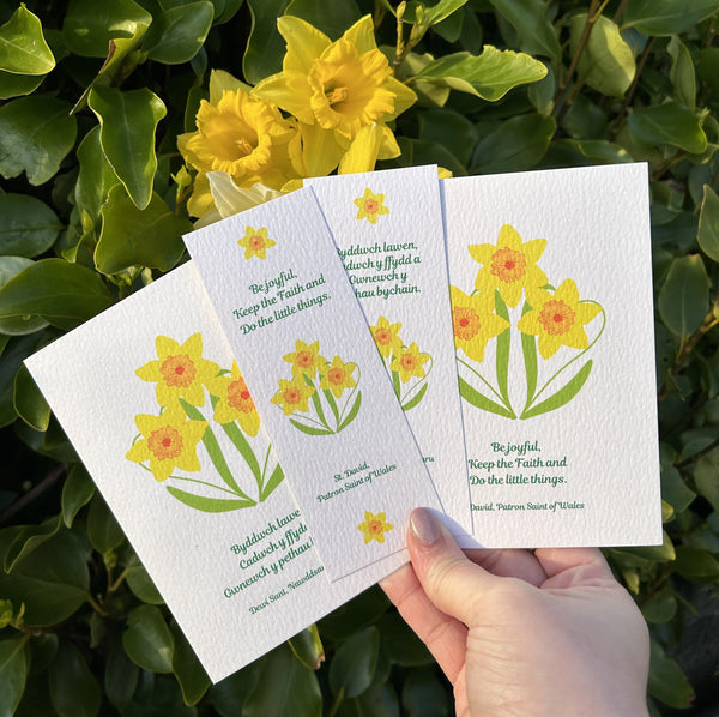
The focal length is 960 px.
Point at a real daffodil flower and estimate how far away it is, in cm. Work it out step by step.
Pixel: (337, 94)
Edges: (295, 17), (373, 166)
Apparent span = sqrt((373 - 295)^2 + (166 - 17)^2) = 168 px
True span: about 6.7 cm
Distance from the camera = focal length * true span / apparent span = 960 * 6.7 / 168 = 38.3 cm
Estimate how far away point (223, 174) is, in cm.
37.8
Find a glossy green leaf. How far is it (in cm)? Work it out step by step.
Pixel: (484, 72)
Edges: (417, 76), (545, 71)
Apparent span = sqrt((545 - 417)^2 + (76 - 71)^2) = 128 px
True span: about 5.2 cm
Distance from the camera = focal length * true span / apparent span = 960 * 5.2 / 128 = 39.0 cm
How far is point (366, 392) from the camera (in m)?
0.40
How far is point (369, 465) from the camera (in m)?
0.40
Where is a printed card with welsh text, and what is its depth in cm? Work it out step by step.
Pixel: (192, 471)
Edges: (106, 313), (282, 640)
Apparent span = sqrt((282 - 106)^2 + (640 - 313)^2) = 371 px
True span: about 15.2 cm
Distance from the camera = focal length * true span / apparent span = 960 * 15.2 / 371 = 39.3 cm
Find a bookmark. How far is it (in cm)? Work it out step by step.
Pixel: (315, 377)
Edges: (247, 211), (384, 556)
Apparent span = sqrt((384 - 247)^2 + (556 - 211)^2) = 371 px
True span: about 15.4 cm
Distance from the camera = focal length * true span / apparent span = 960 * 15.4 / 371 = 39.8 cm
